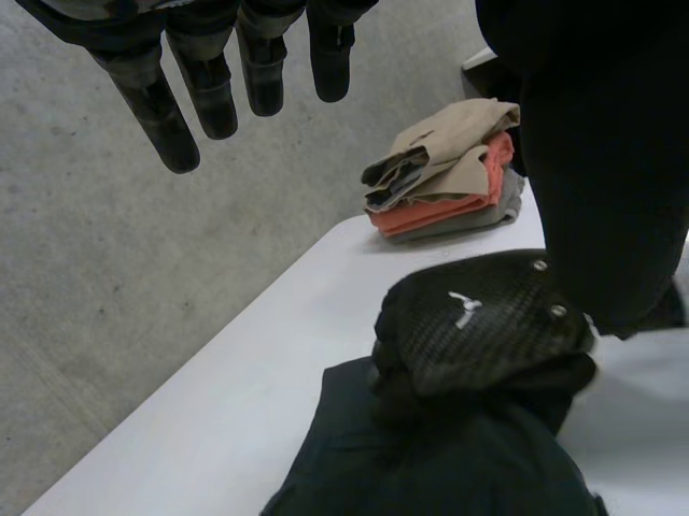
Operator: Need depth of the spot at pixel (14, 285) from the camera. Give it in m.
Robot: Roughly 0.553 m.
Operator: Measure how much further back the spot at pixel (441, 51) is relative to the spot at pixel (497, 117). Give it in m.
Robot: The spot at pixel (441, 51) is 0.947 m farther back.
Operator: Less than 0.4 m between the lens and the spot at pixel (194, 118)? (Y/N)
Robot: N
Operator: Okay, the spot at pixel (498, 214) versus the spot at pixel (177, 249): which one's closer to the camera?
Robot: The spot at pixel (498, 214) sits closer.
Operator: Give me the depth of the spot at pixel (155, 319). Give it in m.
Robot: It's 0.685 m away.
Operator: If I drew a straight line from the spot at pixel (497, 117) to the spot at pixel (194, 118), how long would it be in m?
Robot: Roughly 0.521 m in a straight line.
